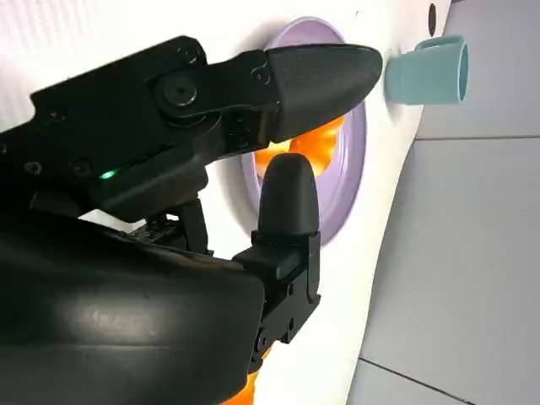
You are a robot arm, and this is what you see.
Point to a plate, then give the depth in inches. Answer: [355, 152], 12 inches
